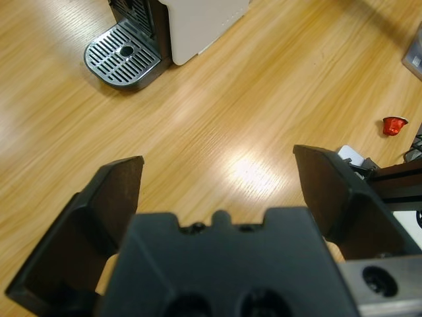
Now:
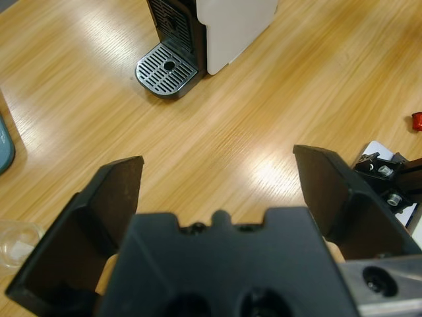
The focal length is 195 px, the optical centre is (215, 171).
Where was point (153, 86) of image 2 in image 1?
[107, 75]
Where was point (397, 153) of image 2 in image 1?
[368, 158]
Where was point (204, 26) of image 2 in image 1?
[165, 6]
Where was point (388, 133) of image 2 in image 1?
[360, 137]
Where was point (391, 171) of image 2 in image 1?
[362, 178]
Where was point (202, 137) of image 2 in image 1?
[167, 137]
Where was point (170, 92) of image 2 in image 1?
[127, 82]
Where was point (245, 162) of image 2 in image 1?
[215, 165]
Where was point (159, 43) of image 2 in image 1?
[116, 25]
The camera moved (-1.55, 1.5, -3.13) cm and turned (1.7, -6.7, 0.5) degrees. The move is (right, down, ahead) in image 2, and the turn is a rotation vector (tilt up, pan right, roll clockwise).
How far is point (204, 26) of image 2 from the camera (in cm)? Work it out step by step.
In image 1: (165, 6)
Lens distortion: small
Without the rotation = (165, 6) rotated by (-1.7, 6.7, -0.5) degrees = (188, 20)
Shift in x = 188 - 204 = -16 px
Pixels from centre = 188 - 215 = -27 px
Depth = (focal length * move right - pixels from centre * move ahead) / shift = (195 * (-1.55) - (-27) * (-3.13)) / (-16) = (-302.25 - 84.51) / (-16) = -386.76 / (-16) = 24.2 cm
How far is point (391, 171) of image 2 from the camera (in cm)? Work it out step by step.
In image 1: (362, 178)
Lens distortion: small
Without the rotation = (362, 178) rotated by (-1.7, 6.7, -0.5) degrees = (402, 183)
Shift in y = 183 - 171 = 12 px
Pixels from centre = 183 - 171 = 12 px
Depth = (focal length * move down - pixels from centre * move ahead) / shift = (195 * 1.5 - 12 * (-3.13)) / 12 = (292.5 - (-37.56)) / 12 = 330.06 / 12 = 27.5 cm
